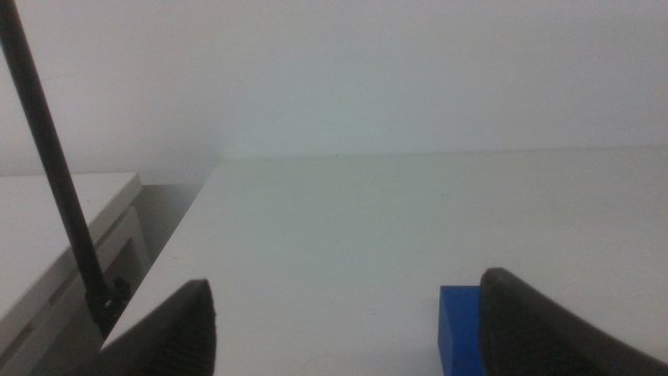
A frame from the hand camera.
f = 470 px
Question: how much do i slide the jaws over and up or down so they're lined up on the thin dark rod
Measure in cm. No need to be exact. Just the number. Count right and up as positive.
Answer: (-25, 4)

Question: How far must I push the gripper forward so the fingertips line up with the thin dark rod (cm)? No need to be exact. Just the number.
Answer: 29

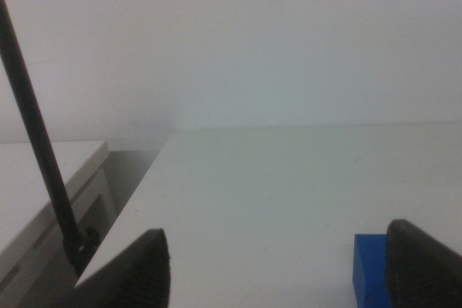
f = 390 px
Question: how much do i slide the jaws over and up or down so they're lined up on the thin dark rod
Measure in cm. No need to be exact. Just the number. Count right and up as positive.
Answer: (-25, 4)

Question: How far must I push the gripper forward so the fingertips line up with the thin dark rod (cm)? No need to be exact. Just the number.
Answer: 29

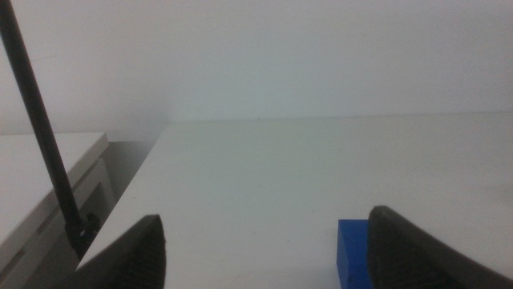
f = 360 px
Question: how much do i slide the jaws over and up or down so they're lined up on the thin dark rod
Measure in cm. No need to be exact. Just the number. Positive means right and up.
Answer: (-25, 4)

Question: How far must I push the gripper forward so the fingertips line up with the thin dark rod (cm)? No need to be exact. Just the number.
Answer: 29

